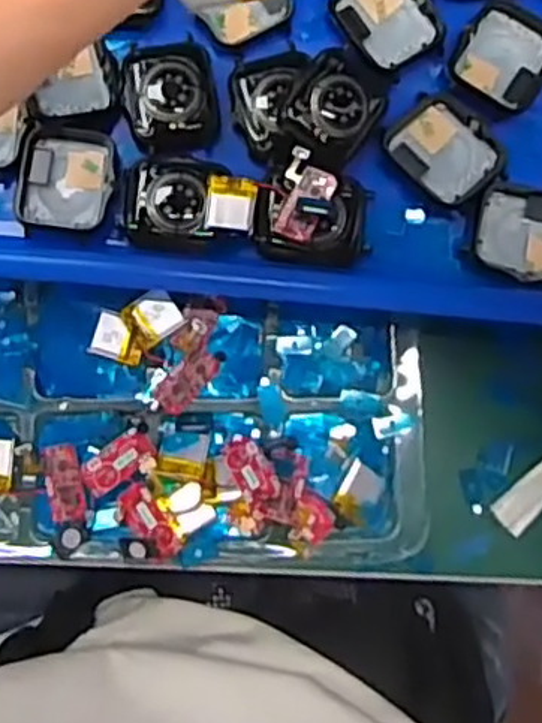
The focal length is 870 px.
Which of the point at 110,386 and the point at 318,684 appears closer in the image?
the point at 110,386

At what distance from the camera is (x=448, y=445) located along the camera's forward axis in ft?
1.199

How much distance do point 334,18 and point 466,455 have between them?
0.607 ft

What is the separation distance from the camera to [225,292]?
34.9cm

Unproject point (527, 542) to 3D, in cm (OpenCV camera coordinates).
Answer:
(9.9, 7.0, 36.4)

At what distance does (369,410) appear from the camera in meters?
0.355

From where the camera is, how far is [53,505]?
13.45 inches

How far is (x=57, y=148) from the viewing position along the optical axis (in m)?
0.337

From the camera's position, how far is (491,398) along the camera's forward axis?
371 mm

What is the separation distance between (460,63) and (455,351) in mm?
117

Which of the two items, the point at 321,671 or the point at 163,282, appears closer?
the point at 163,282

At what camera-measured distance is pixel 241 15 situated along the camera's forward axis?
347mm

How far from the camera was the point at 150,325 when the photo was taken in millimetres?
339

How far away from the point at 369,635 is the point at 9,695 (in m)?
0.198

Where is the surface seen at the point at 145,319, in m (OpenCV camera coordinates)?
(-0.049, -0.017, 0.339)

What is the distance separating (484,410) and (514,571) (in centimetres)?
6.3

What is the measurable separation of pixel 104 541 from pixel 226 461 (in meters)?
0.057

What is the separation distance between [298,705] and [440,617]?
113 millimetres

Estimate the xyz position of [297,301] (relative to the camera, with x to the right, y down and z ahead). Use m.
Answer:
(0.010, -0.025, 0.354)

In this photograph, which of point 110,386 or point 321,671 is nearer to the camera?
point 110,386

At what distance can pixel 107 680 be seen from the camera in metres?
0.403
